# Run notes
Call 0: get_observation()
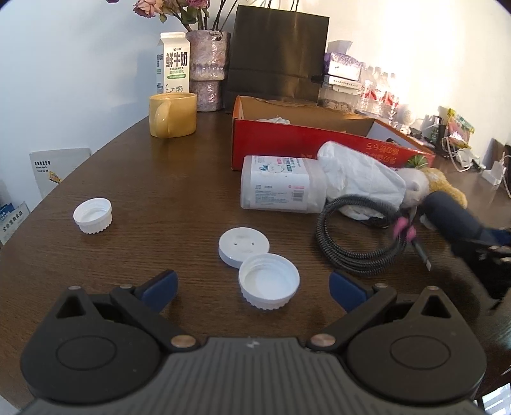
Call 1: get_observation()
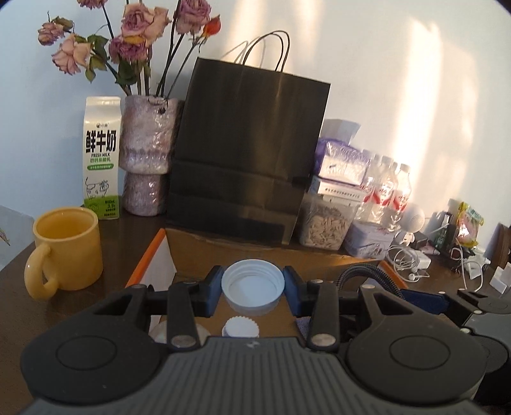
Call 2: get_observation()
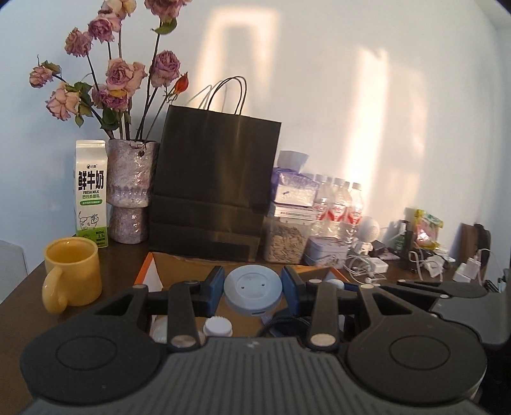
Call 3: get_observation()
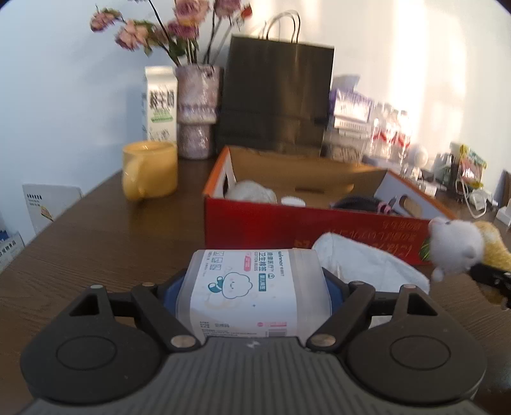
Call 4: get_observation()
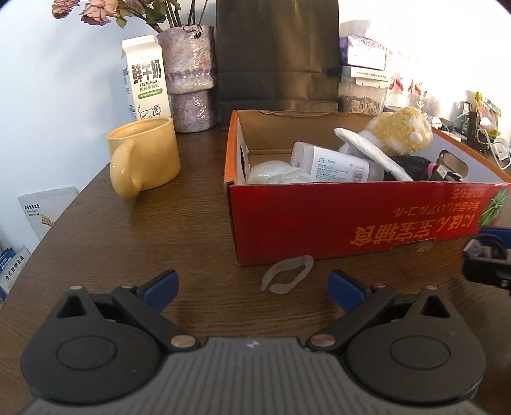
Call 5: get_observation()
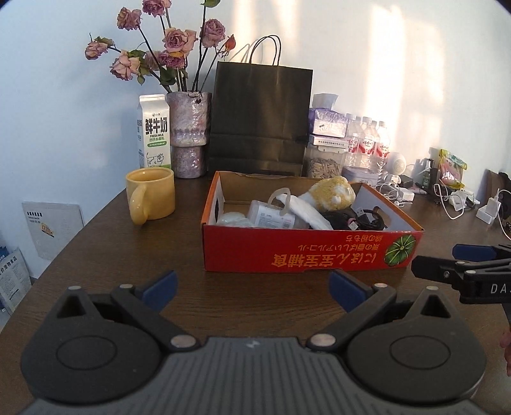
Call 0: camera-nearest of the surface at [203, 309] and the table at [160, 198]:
The surface at [203, 309].
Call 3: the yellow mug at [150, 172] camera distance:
33.8 cm.
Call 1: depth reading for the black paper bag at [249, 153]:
42.5 cm.
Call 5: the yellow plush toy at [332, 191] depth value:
36.2 cm.
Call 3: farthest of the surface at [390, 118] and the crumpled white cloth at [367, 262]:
The surface at [390, 118].
